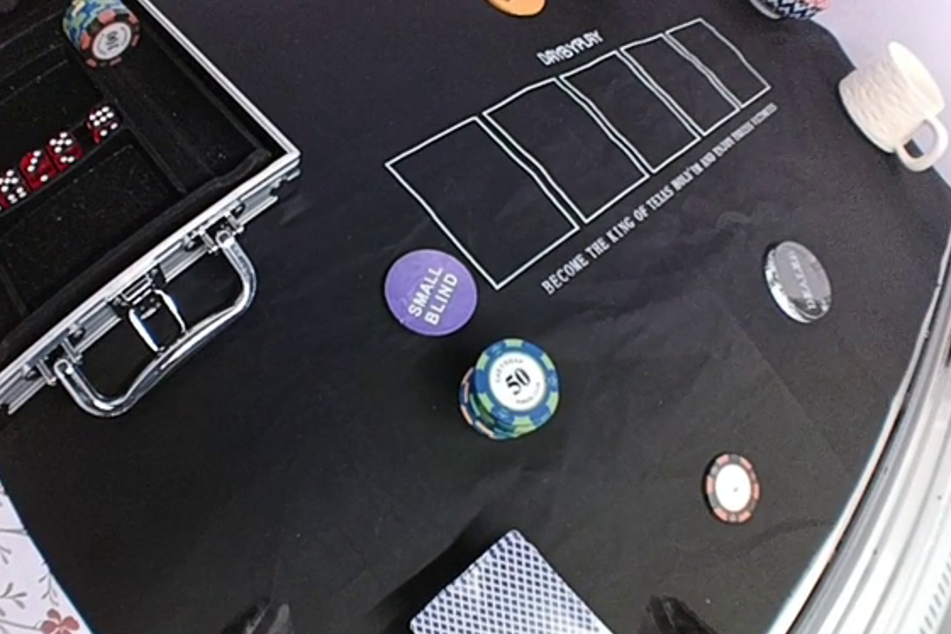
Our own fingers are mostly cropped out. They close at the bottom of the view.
* **fingertip plane to the case handle at (192, 339) (millimeters):** 158
* **the case handle at (192, 339) L/R of the gripper:** left
* **the purple disc at (429, 289) lateral side relative to the gripper:** left
